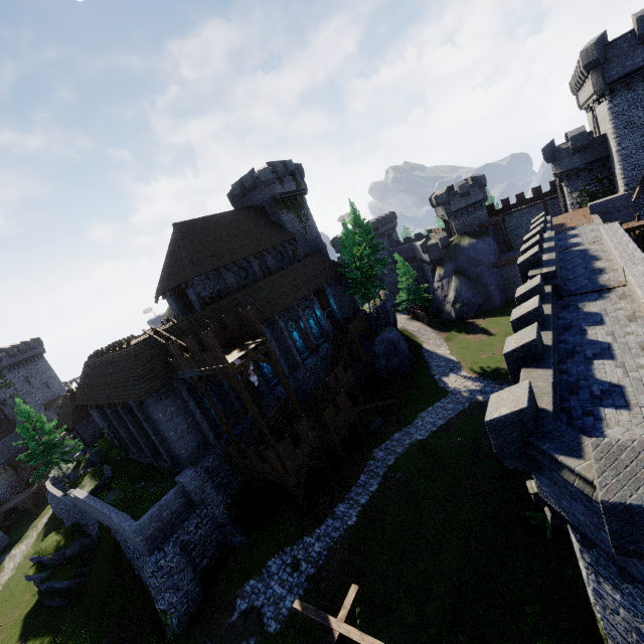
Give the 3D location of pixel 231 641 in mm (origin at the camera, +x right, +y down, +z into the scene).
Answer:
(-4401, 15611, 15734)

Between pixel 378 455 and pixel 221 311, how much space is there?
17215 mm

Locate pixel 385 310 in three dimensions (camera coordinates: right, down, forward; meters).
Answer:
(8.41, -1.52, 42.41)

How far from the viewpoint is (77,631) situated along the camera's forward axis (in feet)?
73.3

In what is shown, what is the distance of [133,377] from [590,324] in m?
26.1

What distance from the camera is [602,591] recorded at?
10.1m

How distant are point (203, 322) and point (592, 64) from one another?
38.6 metres

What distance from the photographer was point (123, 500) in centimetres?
2205

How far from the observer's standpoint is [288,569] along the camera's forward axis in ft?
57.6

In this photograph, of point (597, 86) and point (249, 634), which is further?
point (597, 86)

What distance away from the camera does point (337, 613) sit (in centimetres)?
1568

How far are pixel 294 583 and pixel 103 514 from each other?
14.8 m

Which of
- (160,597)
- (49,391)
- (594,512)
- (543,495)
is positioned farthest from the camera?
(49,391)

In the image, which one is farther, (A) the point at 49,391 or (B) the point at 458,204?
(A) the point at 49,391

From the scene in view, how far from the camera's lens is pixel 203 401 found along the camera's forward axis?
938 inches

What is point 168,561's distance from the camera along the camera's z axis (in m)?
18.4

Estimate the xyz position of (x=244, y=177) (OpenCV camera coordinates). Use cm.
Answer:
(-917, -1697, 3784)

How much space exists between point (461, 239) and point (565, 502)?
44565mm

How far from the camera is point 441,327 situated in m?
46.0

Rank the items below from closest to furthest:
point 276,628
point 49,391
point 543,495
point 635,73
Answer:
1. point 543,495
2. point 276,628
3. point 635,73
4. point 49,391

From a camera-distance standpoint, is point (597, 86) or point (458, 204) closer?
point (597, 86)

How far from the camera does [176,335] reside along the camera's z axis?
952 inches

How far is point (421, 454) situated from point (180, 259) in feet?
85.2
